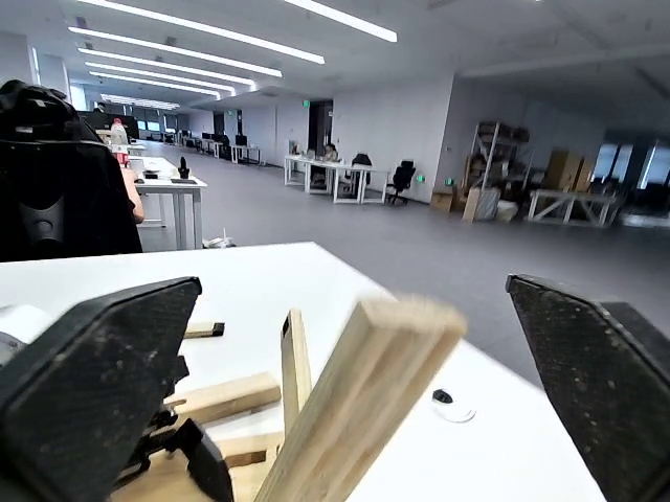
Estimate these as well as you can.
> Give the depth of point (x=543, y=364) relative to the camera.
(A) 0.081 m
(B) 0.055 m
(A) 0.081 m
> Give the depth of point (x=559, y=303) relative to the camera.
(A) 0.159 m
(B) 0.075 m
(B) 0.075 m
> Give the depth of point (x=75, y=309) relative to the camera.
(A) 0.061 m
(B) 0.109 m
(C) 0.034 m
(A) 0.061 m
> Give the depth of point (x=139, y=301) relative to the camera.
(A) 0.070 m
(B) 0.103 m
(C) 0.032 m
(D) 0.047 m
(A) 0.070 m
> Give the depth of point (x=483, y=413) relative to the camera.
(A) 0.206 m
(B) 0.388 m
(B) 0.388 m
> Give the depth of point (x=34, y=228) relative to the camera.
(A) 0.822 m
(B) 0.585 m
(A) 0.822 m
